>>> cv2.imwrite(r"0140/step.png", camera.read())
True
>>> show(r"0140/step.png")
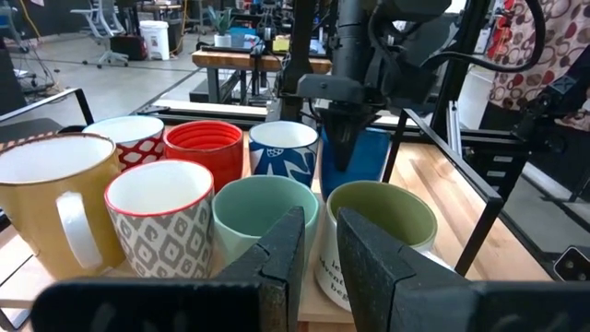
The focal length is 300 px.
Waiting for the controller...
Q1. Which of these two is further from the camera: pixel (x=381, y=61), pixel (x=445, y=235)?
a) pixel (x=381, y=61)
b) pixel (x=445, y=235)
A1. b

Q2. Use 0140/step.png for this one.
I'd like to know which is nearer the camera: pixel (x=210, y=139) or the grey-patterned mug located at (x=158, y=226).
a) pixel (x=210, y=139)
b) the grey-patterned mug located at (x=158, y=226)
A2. b

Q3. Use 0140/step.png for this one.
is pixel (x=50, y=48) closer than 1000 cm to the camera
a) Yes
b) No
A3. a

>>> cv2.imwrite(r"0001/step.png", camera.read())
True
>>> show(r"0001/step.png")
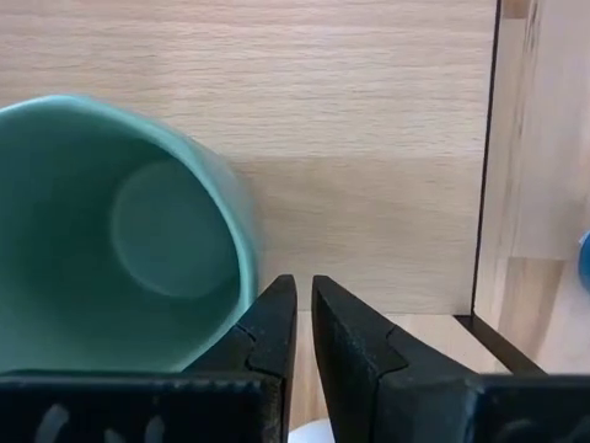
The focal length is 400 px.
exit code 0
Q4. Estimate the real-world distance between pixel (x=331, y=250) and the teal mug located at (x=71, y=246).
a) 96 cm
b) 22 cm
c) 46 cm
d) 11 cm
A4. d

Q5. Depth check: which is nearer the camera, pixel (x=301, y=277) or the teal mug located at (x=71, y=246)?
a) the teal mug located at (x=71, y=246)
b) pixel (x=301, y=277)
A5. a

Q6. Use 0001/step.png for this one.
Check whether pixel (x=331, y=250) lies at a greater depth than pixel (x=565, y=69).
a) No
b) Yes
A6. a

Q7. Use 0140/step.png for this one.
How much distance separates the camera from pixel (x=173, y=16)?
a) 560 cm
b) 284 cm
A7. a

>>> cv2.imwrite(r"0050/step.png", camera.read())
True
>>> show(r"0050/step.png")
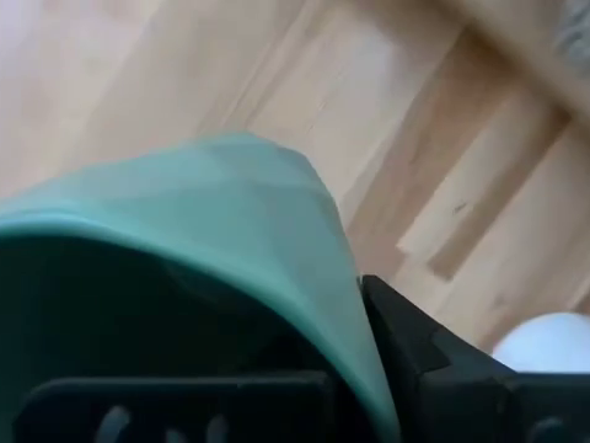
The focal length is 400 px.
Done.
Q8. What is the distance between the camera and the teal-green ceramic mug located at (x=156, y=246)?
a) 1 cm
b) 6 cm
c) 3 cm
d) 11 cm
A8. b

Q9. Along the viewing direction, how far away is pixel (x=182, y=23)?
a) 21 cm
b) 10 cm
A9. a

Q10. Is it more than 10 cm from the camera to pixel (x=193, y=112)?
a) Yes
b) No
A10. a

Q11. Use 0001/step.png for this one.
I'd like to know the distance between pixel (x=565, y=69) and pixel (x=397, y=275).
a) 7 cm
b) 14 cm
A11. b

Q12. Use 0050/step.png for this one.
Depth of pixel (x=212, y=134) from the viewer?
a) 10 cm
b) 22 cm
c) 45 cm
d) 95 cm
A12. b

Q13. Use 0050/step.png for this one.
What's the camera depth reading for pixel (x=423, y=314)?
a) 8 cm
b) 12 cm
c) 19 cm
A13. a

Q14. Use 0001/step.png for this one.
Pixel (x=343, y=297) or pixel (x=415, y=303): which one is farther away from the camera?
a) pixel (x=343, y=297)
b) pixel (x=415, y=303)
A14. b

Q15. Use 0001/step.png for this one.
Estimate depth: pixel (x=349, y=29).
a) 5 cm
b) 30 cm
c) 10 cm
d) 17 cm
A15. d

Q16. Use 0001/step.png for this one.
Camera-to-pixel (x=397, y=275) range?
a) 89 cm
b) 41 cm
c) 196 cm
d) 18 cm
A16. d

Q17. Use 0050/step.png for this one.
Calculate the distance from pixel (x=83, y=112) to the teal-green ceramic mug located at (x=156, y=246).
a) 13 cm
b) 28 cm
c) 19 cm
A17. c

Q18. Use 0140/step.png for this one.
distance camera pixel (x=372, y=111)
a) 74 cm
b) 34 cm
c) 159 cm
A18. b

